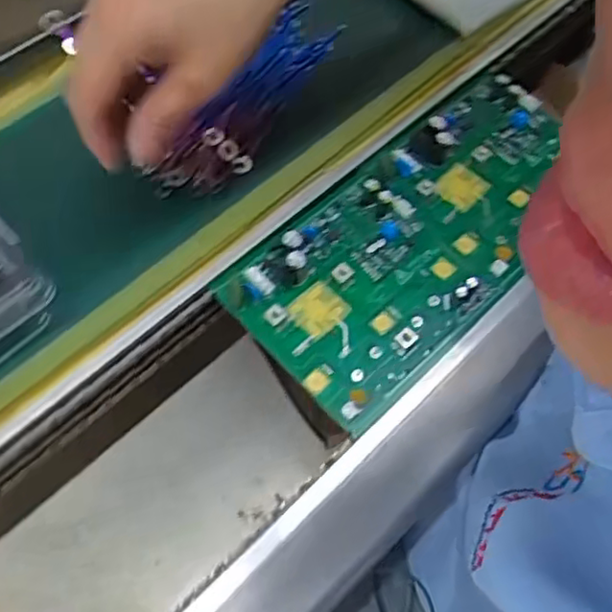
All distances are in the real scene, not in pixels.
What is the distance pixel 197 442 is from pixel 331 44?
0.299 meters

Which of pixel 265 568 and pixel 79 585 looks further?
pixel 79 585

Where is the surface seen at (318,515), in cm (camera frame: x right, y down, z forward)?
(0.6, 10.5, 32.8)

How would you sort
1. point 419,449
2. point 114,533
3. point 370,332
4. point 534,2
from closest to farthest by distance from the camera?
point 419,449 < point 370,332 < point 114,533 < point 534,2

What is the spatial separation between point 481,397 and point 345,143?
186 millimetres

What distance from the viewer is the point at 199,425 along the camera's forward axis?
46.0cm

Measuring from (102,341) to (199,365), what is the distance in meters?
0.121

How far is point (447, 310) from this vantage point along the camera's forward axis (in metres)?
0.394

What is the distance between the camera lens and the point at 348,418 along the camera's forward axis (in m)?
0.359

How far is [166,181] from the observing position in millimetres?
404

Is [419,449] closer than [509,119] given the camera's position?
Yes

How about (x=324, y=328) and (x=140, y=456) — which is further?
(x=140, y=456)

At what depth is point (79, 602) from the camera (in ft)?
1.323

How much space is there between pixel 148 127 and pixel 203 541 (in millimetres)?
268

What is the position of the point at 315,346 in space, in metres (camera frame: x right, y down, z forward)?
(0.005, 0.023, 0.377)

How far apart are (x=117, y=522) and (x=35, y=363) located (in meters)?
0.140

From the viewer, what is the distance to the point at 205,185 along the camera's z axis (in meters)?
0.403

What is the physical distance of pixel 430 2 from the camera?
514 mm

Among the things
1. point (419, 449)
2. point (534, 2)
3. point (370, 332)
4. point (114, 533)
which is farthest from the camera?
point (534, 2)

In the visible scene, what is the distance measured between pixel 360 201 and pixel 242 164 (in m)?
0.079

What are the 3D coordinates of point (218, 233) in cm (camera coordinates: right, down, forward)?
(-5.2, -4.3, 38.9)

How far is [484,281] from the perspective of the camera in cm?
40.3

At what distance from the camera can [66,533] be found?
421 mm
